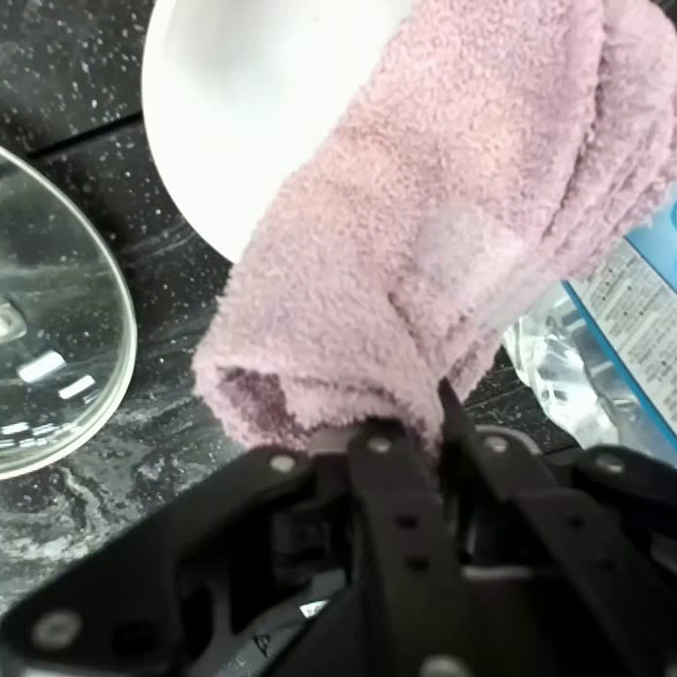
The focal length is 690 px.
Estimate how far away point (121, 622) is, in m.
0.085
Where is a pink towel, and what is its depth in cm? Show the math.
Position in the image: (529, 120)
Edges: (339, 122), (530, 302)
Apparent size = sqrt((530 - 339)^2 + (302 - 122)^2) = 262 px
Real size ≈ 6.2 cm
Distance = focal length * real size / apparent size = 690 * 6.2 / 262 = 16.3 cm
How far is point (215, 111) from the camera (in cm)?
18.9
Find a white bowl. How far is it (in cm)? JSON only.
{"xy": [258, 64], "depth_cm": 19.2}
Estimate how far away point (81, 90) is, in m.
0.217
